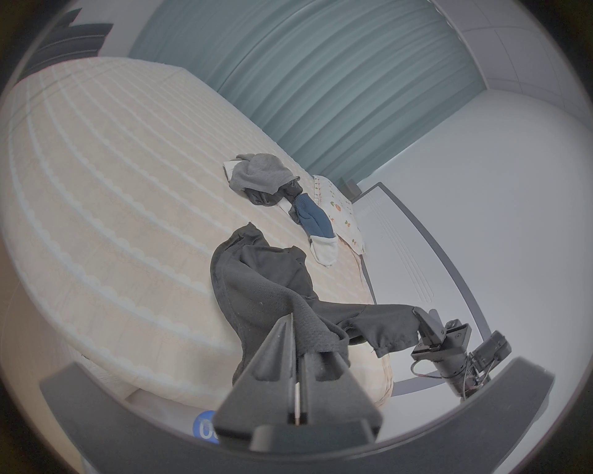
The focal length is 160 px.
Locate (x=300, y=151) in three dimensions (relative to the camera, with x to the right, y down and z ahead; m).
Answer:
(0.044, -0.851, 1.485)

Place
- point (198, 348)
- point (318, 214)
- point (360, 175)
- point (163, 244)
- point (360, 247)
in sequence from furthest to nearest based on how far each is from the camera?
1. point (360, 175)
2. point (360, 247)
3. point (318, 214)
4. point (163, 244)
5. point (198, 348)

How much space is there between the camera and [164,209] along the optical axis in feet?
0.84

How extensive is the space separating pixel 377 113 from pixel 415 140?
52.6 cm

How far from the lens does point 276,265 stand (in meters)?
0.36

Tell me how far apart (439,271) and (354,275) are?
0.43 meters

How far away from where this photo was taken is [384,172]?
1404mm

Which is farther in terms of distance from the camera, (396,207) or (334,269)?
(396,207)

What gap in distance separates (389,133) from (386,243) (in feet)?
3.98

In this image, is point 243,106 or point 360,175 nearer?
point 243,106

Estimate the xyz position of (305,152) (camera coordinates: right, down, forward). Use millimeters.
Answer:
(103, -842, 1493)

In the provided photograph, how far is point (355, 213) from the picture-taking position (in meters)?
1.32

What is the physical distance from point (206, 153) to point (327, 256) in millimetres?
550

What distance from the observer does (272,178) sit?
1.551ft

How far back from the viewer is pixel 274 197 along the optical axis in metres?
0.55

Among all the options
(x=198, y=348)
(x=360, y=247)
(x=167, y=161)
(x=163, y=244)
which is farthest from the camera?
(x=360, y=247)

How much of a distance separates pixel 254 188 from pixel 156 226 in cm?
28.7

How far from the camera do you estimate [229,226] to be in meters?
0.36

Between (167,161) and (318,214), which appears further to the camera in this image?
(318,214)

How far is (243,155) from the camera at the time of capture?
0.54 metres

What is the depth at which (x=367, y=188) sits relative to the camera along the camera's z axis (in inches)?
58.31

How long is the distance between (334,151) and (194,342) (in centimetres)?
174.5

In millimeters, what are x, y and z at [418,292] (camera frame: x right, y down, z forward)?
(570, 260, 603)
